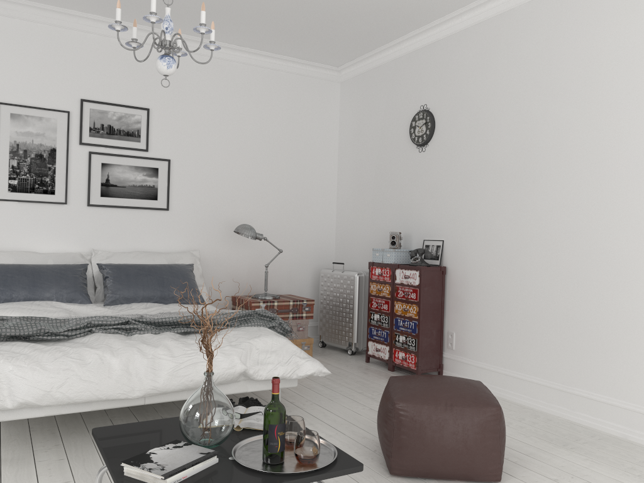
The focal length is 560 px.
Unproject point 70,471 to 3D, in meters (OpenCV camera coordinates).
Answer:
(-1.18, 1.08, 2.61)

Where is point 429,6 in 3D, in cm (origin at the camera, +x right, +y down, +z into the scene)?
(87, -189, 448)

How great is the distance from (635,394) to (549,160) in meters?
1.58

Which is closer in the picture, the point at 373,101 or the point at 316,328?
the point at 373,101

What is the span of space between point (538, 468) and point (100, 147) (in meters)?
4.27

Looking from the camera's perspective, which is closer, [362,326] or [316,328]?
[362,326]

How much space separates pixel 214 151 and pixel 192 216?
27.2 inches

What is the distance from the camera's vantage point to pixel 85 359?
2861mm

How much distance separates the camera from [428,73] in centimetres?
496

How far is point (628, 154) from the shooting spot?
11.0ft

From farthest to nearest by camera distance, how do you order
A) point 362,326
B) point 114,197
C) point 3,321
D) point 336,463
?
point 362,326 → point 114,197 → point 3,321 → point 336,463

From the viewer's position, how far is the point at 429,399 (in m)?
2.67

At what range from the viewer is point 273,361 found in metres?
3.29

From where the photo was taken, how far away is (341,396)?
13.2 ft

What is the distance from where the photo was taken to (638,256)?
329 cm

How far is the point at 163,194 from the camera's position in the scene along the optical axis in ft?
17.3

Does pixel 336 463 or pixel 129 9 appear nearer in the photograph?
pixel 336 463

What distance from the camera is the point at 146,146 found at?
5.19 meters

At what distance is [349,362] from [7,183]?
3.33 m

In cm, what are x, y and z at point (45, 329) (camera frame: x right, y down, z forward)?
(-154, 49, 311)

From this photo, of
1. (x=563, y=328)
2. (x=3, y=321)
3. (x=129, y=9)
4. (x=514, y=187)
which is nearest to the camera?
(x=3, y=321)

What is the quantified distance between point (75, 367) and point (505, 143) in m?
3.26

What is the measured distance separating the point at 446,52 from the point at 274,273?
2.74m
